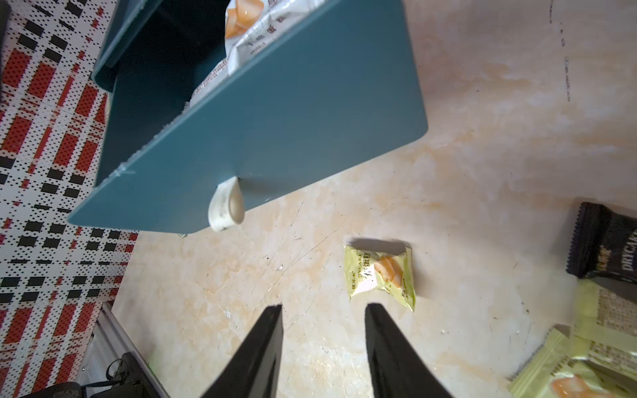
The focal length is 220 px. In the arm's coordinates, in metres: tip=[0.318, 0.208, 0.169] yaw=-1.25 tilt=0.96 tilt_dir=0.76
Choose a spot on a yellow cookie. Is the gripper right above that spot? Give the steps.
Yellow cookie: pixel (382, 269)
Going straight down, the gripper lands at: (404, 305)
Gap right in the image ≈ -0.009 m
Gap up in the image ≈ 0.029 m
Image right, in the arm's axes = (cos(yaw), sin(yaw)) = (cos(-1.25), sin(-1.25)) = (0.315, -0.949)
Image up, in the arm's axes = (-sin(yaw), cos(yaw)) = (0.949, 0.315)
Move = gap right * image right + gap up * image up = -0.009 * (0.315, -0.949) + 0.029 * (0.949, 0.315) = (0.025, 0.018) m
Goal = tip + move = (0.318, 0.208) + (0.025, 0.018) = (0.343, 0.226) m
Length of the move = sqrt(0.025^2 + 0.018^2) = 0.031 m
Lined up (within 0.02 m)? 0.031 >= 0.02, so no
